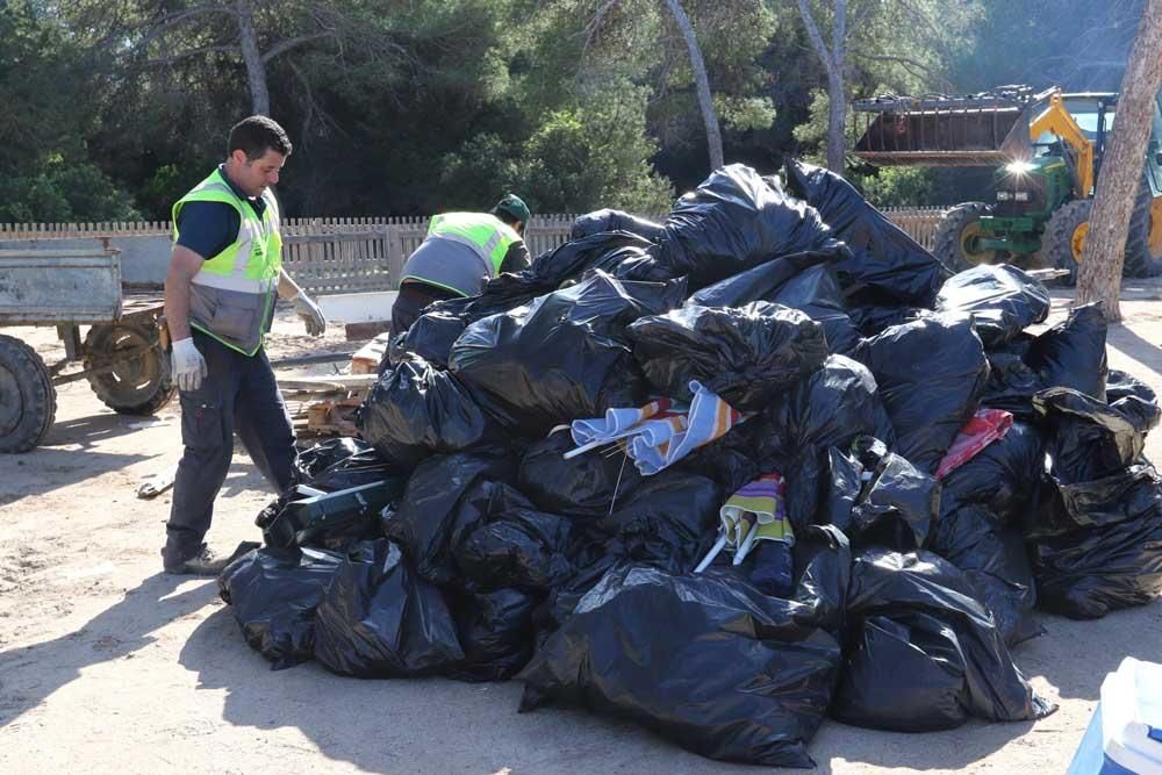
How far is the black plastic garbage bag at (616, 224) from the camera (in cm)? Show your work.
Endpoints: (572, 224), (663, 225)
Physical span: about 38.7 cm
Span in pixels = sqrt((663 - 572)^2 + (225 - 224)^2) = 91 px
Focal length: about 1170 px
Depth = focal length * physical span / span in pixels = 1170 * 38.7 / 91 = 497.6 cm
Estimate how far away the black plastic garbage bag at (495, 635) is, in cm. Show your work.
Endpoints: (495, 589), (495, 681)
Physical span: about 26.7 cm
Span in pixels = 681 - 589 = 92 px
Depth = focal length * physical span / span in pixels = 1170 * 26.7 / 92 = 339.6 cm
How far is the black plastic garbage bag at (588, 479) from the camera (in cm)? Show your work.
Endpoints: (524, 455), (632, 489)
Physical span: about 35.2 cm
Span in pixels = sqrt((632 - 524)^2 + (489 - 455)^2) = 113 px
Depth = focal length * physical span / span in pixels = 1170 * 35.2 / 113 = 364.5 cm
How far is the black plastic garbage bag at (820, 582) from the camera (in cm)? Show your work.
Endpoints: (832, 525), (823, 628)
Physical span: about 28.0 cm
Span in pixels = sqrt((832 - 823)^2 + (628 - 525)^2) = 103 px
Depth = focal length * physical span / span in pixels = 1170 * 28.0 / 103 = 318.1 cm
